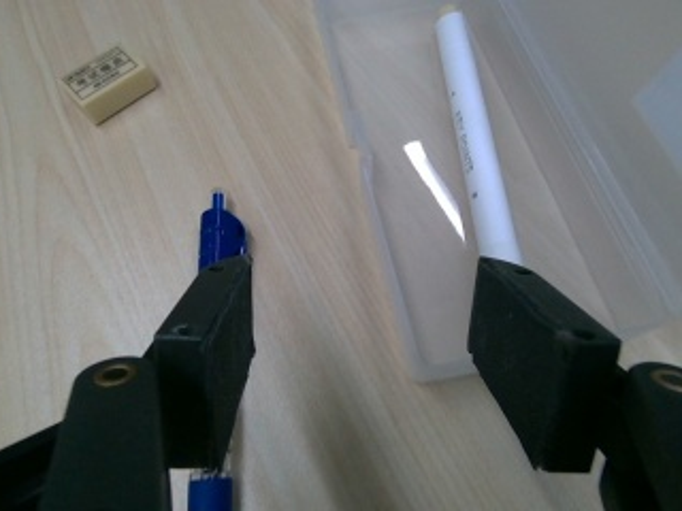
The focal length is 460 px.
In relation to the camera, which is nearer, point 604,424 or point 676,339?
point 604,424

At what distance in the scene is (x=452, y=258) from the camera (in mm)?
162

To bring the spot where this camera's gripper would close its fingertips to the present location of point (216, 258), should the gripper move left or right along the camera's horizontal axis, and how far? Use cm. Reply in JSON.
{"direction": "left", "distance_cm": 4.4}

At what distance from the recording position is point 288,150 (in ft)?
0.61

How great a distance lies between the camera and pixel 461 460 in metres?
0.13

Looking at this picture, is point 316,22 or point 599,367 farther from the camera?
point 316,22

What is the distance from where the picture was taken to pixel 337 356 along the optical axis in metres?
0.15

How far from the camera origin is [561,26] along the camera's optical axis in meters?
0.21

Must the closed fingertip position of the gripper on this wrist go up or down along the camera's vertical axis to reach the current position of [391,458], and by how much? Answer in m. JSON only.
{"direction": "down", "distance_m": 0.052}

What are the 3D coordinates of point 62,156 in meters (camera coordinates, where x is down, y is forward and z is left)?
(-0.041, 0.185, 0.115)

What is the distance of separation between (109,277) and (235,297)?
99 mm

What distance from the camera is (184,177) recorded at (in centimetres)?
17.9

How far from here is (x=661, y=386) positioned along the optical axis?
0.07m

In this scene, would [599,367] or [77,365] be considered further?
[77,365]

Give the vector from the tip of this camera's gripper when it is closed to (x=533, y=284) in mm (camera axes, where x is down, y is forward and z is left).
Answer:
(-1, -25, -33)

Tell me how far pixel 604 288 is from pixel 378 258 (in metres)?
0.07

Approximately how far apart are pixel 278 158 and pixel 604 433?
0.14m

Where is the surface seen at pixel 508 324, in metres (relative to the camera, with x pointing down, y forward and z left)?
(0.013, 0.086, -0.030)

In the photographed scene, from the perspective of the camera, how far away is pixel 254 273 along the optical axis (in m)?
0.16

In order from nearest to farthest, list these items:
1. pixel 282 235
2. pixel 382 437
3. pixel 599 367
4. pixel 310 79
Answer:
pixel 599 367 → pixel 382 437 → pixel 282 235 → pixel 310 79

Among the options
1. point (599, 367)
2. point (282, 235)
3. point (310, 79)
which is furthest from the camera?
point (310, 79)

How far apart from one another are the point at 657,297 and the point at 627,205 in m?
0.04

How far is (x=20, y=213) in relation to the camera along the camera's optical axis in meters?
0.17

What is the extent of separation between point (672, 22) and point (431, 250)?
0.530 feet

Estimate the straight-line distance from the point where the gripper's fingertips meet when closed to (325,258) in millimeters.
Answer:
51

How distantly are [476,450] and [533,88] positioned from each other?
146 mm

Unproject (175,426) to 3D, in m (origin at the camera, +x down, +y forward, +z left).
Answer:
(0.027, 0.071, 0.026)
